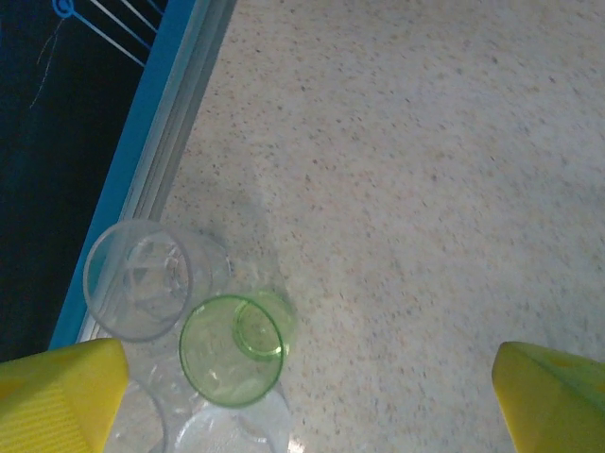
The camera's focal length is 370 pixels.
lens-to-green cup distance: 0.317 m
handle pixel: Handle not found
